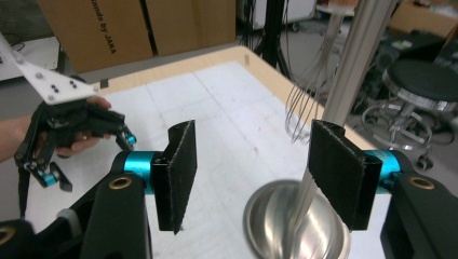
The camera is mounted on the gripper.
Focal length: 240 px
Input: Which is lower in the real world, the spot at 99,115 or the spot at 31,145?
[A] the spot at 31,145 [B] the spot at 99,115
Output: [B]
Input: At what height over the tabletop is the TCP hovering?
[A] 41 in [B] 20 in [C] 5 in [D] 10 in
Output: [D]
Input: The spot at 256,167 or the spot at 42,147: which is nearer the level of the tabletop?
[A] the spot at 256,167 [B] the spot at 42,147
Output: [A]
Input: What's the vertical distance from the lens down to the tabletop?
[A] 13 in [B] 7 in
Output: [A]
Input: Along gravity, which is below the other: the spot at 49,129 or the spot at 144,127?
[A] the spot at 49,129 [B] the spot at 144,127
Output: [B]
